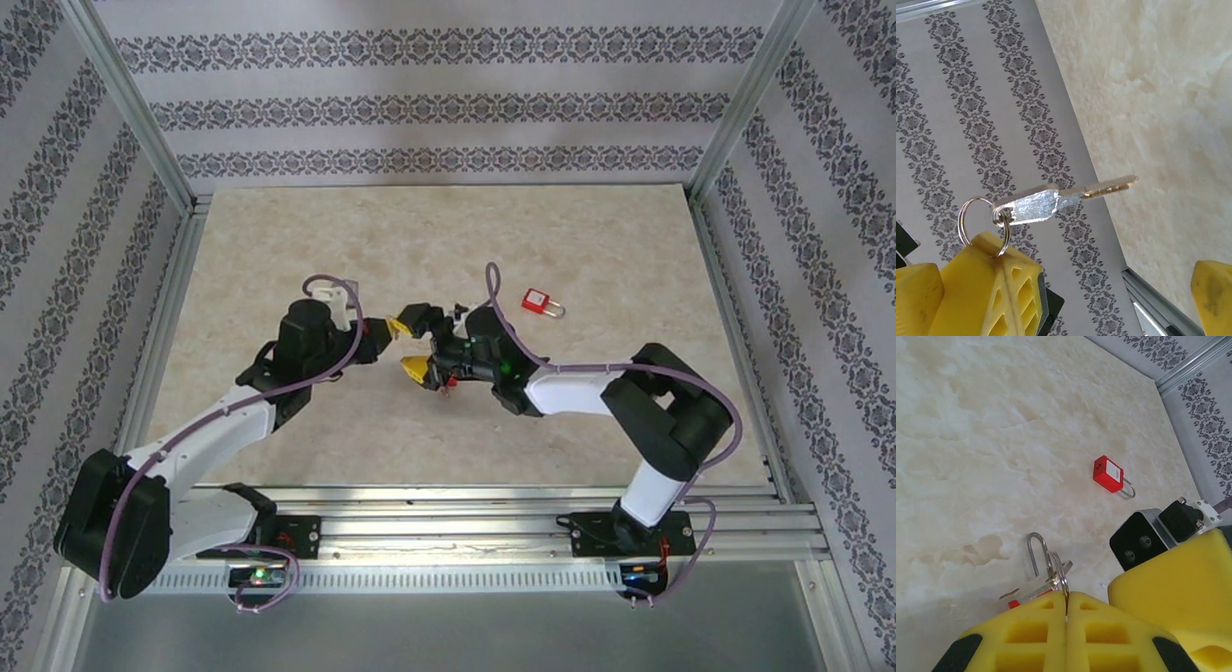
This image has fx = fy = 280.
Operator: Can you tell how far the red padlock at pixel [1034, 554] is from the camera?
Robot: 29.0 centimetres
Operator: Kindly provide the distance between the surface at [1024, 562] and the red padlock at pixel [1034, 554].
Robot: 1.6 centimetres
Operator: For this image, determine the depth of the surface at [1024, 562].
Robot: 27.8 centimetres
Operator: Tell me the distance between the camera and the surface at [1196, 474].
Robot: 73.6 centimetres
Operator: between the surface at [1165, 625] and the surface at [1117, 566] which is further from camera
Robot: The surface at [1117, 566]
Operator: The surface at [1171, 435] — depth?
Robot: 69.8 centimetres
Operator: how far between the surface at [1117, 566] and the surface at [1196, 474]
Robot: 49.2 centimetres
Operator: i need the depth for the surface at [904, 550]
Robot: 21.1 centimetres
